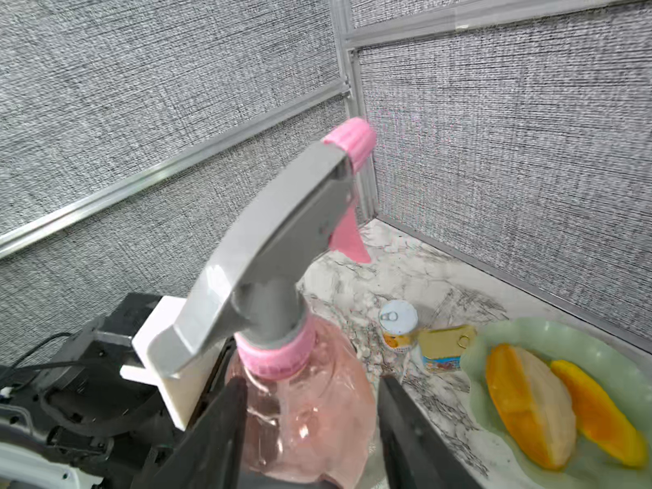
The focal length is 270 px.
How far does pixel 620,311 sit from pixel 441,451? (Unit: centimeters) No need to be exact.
65 centimeters

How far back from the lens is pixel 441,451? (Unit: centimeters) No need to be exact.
I'd say 6 centimeters.

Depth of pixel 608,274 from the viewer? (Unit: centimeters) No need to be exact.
I'd say 48 centimeters.

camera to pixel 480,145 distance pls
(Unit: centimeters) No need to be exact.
About 55 centimeters from the camera.

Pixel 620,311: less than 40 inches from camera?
Yes

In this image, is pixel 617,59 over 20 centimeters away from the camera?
Yes

